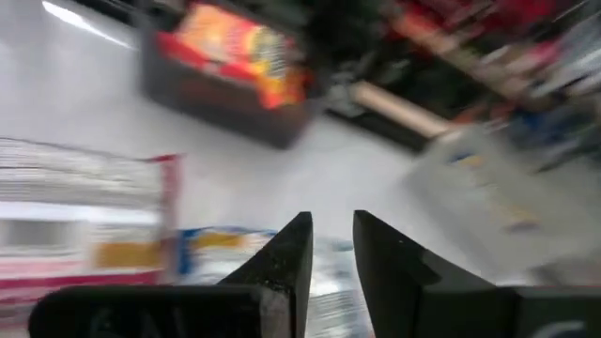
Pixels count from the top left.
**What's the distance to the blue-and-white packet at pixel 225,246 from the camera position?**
Approx. 227 millimetres.

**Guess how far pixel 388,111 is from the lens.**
Approx. 519 millimetres.

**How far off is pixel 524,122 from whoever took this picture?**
Approx. 2994 millimetres.

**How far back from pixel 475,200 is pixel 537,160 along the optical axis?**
Approx. 2862 millimetres.

